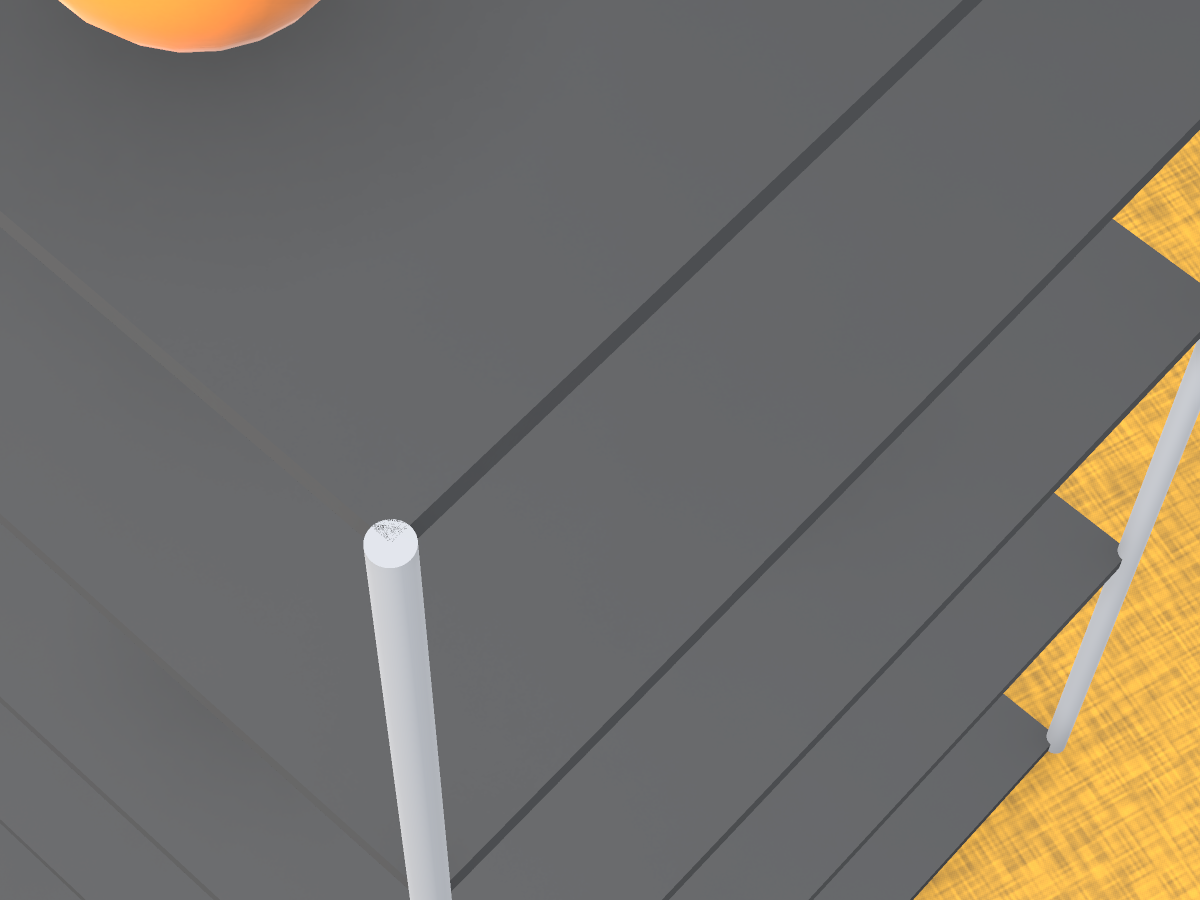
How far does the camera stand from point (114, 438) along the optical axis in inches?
25.08

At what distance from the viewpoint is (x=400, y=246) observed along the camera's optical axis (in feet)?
1.547

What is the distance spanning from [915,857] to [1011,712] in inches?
2.73

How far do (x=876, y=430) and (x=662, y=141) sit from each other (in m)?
0.172

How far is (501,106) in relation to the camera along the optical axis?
484mm

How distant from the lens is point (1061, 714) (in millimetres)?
1102

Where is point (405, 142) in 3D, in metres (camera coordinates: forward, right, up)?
(0.480, -0.031, 0.049)

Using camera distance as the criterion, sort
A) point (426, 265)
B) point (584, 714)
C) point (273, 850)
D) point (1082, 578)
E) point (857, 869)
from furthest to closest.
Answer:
point (857, 869)
point (1082, 578)
point (273, 850)
point (584, 714)
point (426, 265)

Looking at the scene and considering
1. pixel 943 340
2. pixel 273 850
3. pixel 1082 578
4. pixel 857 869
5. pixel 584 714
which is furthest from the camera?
pixel 857 869

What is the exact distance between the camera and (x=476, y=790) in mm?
602

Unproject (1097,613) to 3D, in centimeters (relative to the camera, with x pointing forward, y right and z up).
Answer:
(102.5, 16.9, -5.6)

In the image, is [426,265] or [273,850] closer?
[426,265]

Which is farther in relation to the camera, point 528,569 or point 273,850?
point 273,850

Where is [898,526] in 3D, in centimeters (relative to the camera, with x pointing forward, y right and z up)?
(80.9, 8.0, -2.1)

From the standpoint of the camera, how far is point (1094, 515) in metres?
1.181

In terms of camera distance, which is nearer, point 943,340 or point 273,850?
point 943,340

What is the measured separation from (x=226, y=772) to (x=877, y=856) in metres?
0.392

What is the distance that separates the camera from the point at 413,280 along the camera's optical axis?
1.538 ft

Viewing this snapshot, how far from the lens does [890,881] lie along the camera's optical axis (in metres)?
1.102

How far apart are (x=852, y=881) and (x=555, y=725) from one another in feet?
1.687

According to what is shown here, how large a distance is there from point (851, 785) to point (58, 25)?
1.696 ft

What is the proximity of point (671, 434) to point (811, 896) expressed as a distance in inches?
12.89

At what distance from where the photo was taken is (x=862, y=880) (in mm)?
1102
